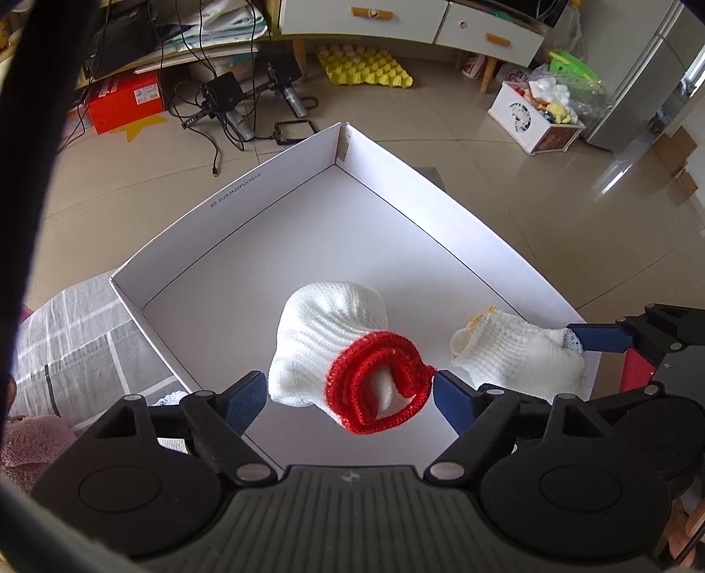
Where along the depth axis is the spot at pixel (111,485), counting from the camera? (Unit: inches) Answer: Close to 1.7 in.
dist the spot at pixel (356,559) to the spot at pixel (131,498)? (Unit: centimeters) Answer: ~4.3 cm
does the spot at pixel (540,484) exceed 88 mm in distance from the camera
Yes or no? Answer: No
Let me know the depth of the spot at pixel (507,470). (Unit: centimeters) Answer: Estimated at 5.6 cm.
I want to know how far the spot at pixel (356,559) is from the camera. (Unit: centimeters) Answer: Roughly 3.7 cm.
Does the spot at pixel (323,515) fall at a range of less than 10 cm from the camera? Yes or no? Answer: Yes
